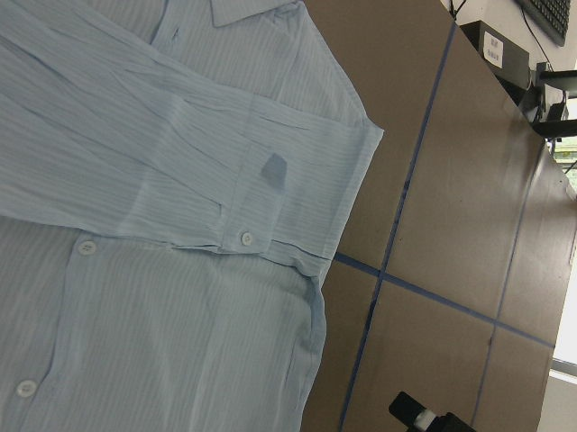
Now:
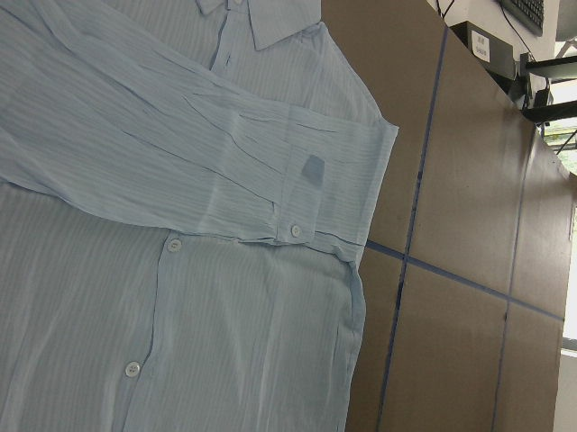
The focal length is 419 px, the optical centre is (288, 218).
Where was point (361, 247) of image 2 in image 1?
[327, 260]
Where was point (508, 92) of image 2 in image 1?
[519, 102]
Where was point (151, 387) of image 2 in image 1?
[47, 410]
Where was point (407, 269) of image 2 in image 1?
[382, 287]
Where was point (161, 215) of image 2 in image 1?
[74, 211]
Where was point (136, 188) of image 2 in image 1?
[42, 178]
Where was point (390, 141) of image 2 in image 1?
[373, 145]
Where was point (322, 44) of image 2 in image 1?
[298, 27]
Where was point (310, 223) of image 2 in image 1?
[266, 231]
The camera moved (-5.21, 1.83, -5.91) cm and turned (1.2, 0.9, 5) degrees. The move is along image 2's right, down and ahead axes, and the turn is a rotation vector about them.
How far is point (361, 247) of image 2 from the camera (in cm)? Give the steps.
Match in image 1: (327, 260)
Lens distortion: small
Without the rotation = (327, 260) rotated by (-1.2, -0.9, -5) degrees = (324, 266)
Parallax in x = 324 - 361 = -37 px
Pixels from centre = 324 - 288 = 36 px
Depth = (focal length * move right - pixels from centre * move ahead) / parallax = (419 * (-5.21) - 36 * (-5.91)) / (-37) = (-2182.99 - (-212.76)) / (-37) = -1970.23 / (-37) = 53.2 cm
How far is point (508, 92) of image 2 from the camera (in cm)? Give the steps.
Match in image 1: (519, 102)
Lens distortion: small
Without the rotation = (519, 102) rotated by (-1.2, -0.9, -5) degrees = (499, 93)
Parallax in x = 499 - 508 = -9 px, too small to triangulate
Estimated depth: about 101.5 cm
